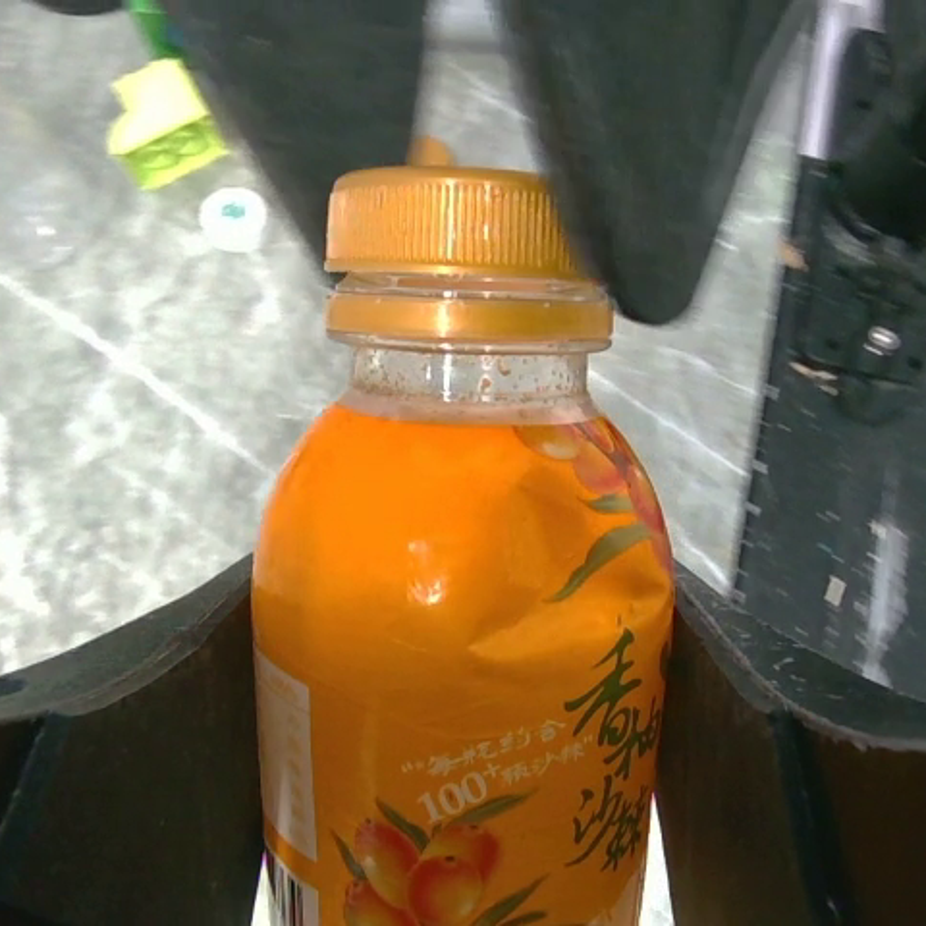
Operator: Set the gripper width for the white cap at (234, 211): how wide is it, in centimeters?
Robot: around 3.4 centimeters
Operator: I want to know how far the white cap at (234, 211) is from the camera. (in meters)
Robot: around 0.378 meters
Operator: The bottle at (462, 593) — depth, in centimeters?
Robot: around 8.7 centimeters
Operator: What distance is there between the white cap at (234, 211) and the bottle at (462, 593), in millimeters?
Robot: around 350 millimeters
